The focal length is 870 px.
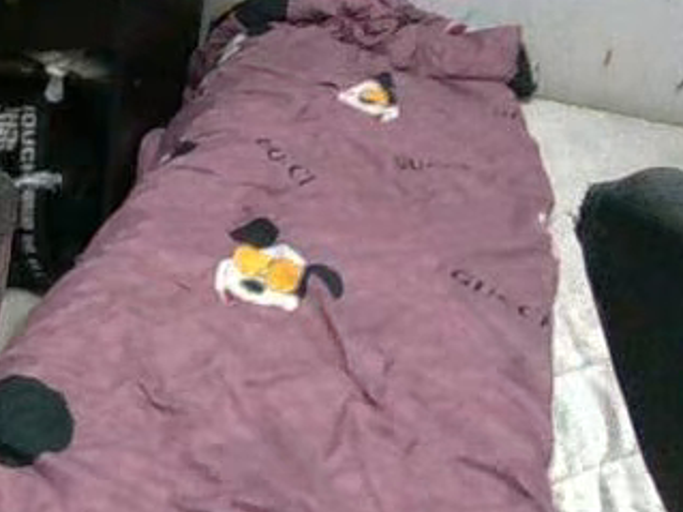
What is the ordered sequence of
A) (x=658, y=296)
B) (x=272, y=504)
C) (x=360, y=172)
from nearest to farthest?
1. (x=658, y=296)
2. (x=272, y=504)
3. (x=360, y=172)

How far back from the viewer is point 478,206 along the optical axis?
994 millimetres

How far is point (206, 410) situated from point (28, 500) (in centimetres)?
14.6

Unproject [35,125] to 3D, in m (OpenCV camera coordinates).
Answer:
(-0.452, -0.191, 1.234)

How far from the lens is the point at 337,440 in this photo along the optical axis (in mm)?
639

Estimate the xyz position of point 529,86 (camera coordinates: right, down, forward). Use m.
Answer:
(0.292, -0.266, 1.382)

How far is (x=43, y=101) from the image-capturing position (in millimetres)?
1219

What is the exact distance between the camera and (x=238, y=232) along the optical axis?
0.866 metres

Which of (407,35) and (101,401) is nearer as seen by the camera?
(101,401)

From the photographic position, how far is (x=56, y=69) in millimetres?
1189

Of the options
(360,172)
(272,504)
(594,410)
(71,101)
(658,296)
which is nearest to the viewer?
(658,296)

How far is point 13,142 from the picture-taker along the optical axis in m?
1.236

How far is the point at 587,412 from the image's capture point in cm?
76.5

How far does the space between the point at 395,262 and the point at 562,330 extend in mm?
166

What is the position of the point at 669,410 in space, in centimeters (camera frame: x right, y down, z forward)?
(3.2, 1.5, 9.2)

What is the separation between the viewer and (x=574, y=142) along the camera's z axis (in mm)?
1287

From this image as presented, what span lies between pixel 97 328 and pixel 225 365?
0.111 metres

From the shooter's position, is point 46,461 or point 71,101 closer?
point 46,461

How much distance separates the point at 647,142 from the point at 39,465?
1.056m

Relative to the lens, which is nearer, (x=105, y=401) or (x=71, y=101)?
(x=105, y=401)

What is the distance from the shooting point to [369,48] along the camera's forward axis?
1336 mm

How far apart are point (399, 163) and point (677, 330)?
967 mm
